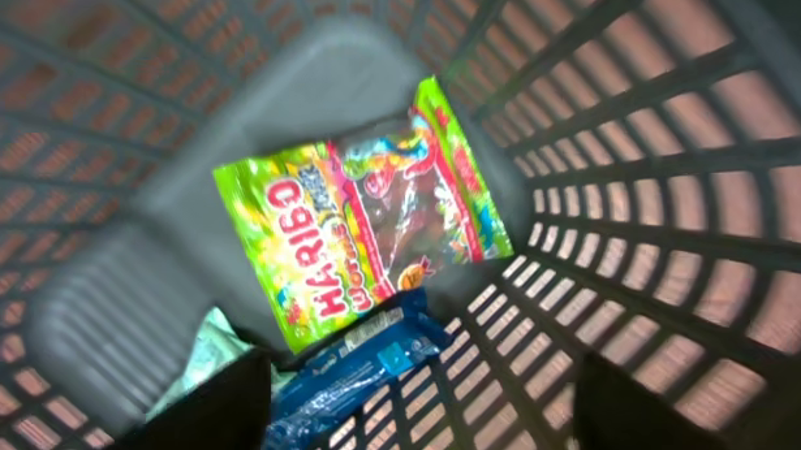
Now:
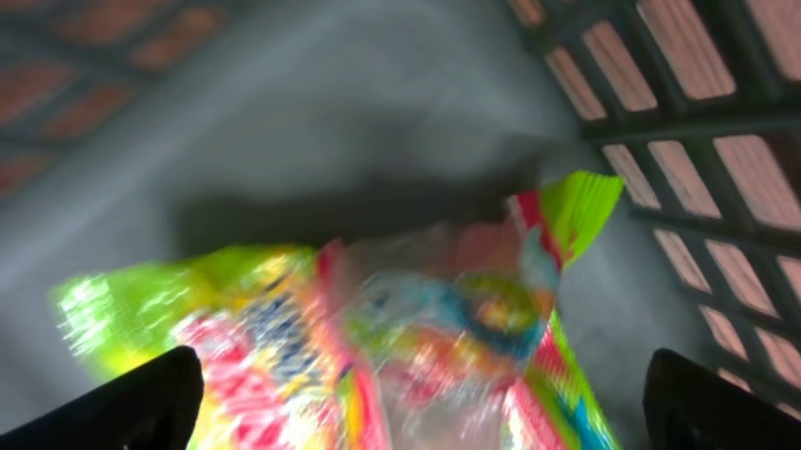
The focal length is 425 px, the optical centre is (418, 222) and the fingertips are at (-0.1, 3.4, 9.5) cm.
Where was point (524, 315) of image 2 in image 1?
[415, 140]
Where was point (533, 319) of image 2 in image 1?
[418, 140]
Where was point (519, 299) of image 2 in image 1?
[412, 136]
